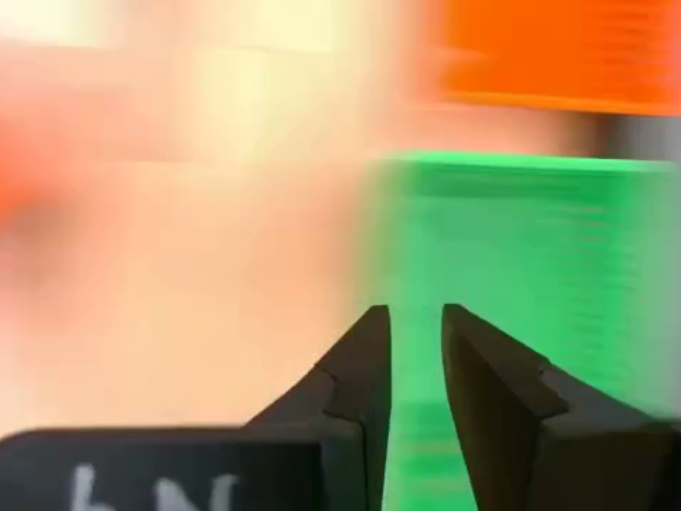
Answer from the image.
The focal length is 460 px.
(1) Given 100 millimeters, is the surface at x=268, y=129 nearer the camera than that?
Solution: nope
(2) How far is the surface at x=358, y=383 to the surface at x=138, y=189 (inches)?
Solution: 6.9 inches
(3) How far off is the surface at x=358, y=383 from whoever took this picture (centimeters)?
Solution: 6.9 centimeters
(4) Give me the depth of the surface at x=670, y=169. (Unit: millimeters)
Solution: 224 millimeters
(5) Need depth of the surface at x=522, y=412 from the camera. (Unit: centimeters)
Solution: 6.4 centimeters
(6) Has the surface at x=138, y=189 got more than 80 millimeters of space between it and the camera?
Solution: yep
